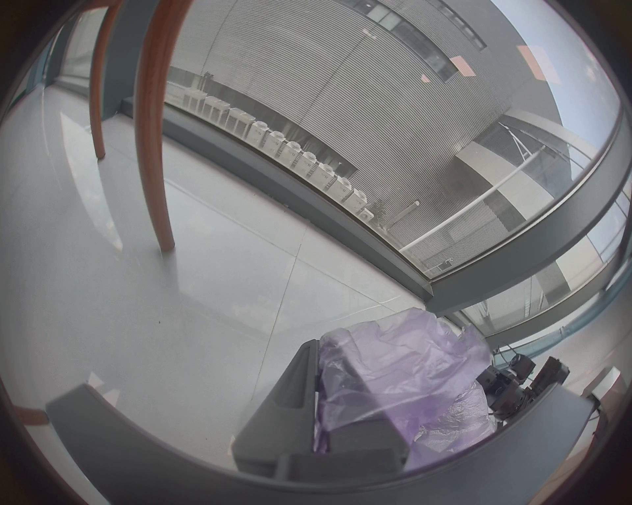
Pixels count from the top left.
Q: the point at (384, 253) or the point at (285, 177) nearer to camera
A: Going with the point at (285, 177).
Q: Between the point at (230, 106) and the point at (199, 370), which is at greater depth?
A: The point at (230, 106) is the more distant one.
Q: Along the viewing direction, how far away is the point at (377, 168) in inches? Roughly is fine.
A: Somewhere near 17 in.
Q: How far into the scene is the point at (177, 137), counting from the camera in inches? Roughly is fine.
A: I'd say 13 in.
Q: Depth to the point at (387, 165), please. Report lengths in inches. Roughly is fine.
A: Its depth is about 16 in.
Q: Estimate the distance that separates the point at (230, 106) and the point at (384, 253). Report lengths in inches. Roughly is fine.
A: Close to 26 in.
